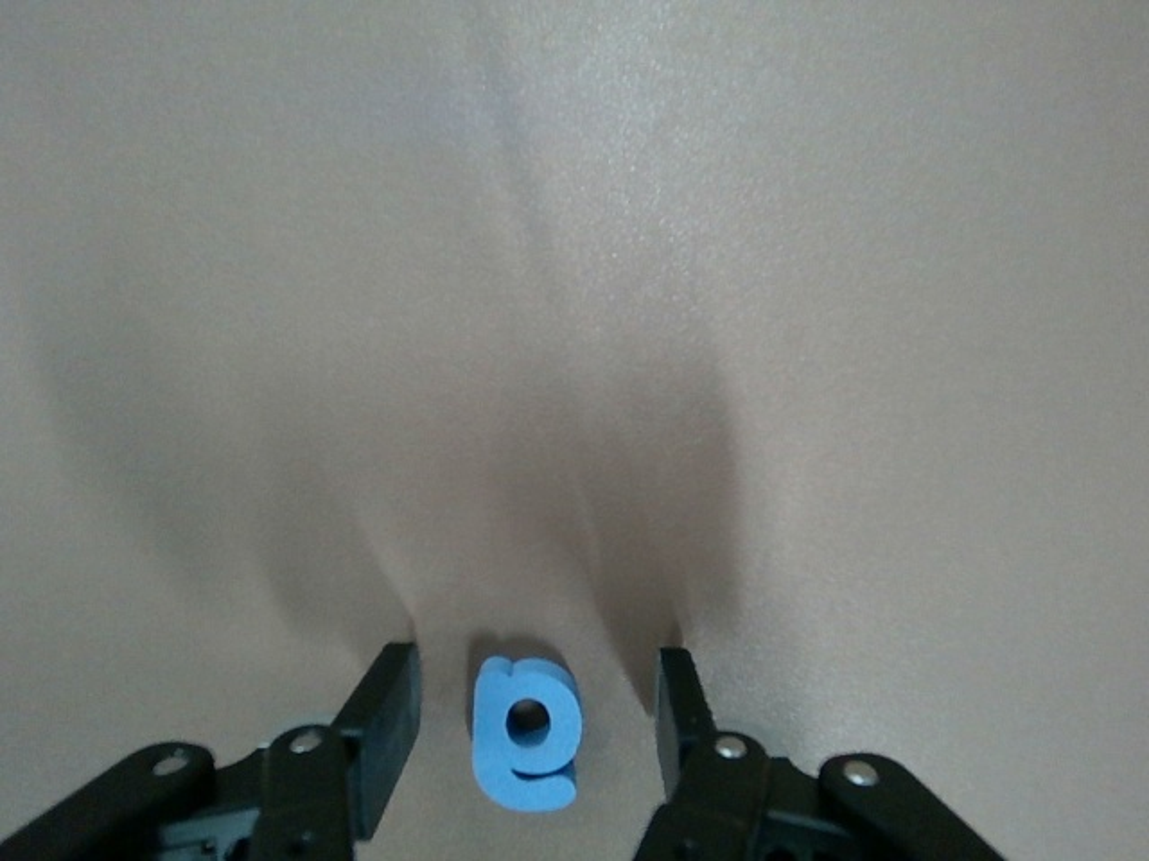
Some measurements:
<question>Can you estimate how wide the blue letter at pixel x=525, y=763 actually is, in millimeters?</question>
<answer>Looks like 23 millimeters.</answer>
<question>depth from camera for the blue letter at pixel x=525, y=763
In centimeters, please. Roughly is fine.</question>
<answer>15 centimeters from the camera.</answer>
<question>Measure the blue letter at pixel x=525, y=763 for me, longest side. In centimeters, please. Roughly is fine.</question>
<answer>Best guess, 3 centimeters.</answer>
